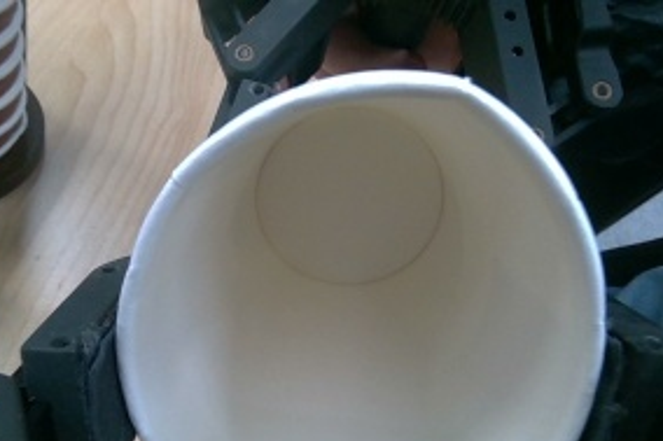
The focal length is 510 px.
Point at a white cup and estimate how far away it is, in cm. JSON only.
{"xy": [360, 309], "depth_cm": 11.6}
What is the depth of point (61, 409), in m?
0.06
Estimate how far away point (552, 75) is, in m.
0.13
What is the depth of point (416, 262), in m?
0.12
